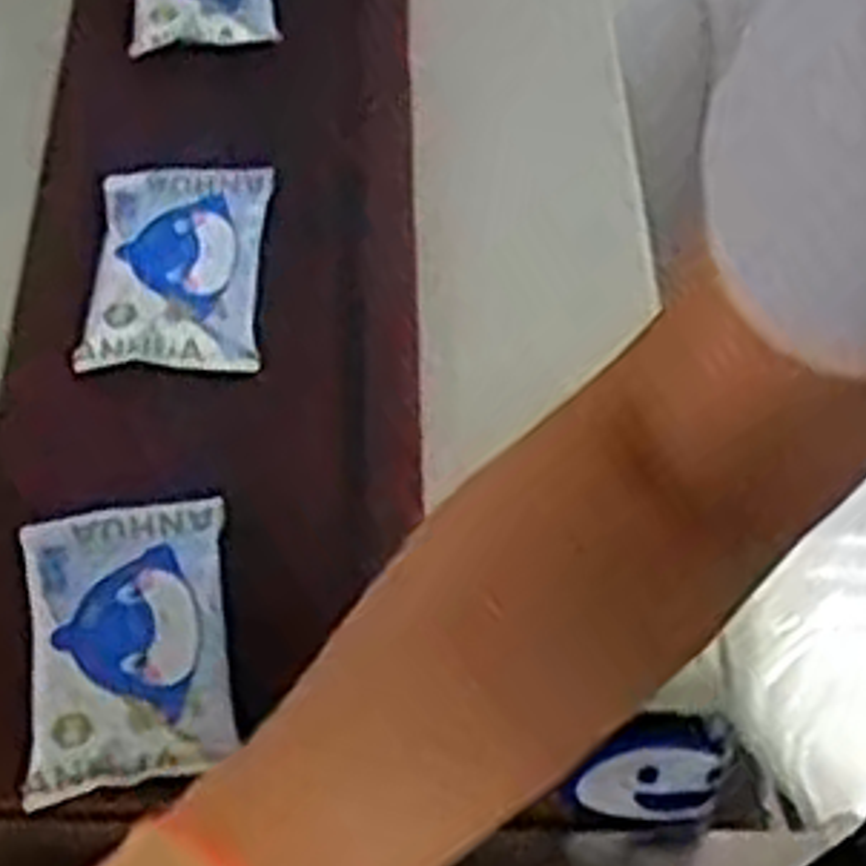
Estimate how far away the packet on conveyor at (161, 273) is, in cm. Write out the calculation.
Edges: (175, 170), (177, 373)
Actual size ≈ 10.3 cm
Size in the image = sqrt((177 - 175)^2 + (373 - 170)^2) = 203 px
Focal length ≈ 1630 px
Distance from the camera = focal length * actual size / size in the image = 1630 * 10.3 / 203 = 82.7 cm
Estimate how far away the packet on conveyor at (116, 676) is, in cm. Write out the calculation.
Edges: (130, 506), (128, 791)
Actual size ≈ 11.9 cm
Size in the image = sqrt((130 - 128)^2 + (791 - 506)^2) = 285 px
Distance from the camera = focal length * actual size / size in the image = 1630 * 11.9 / 285 = 68.1 cm
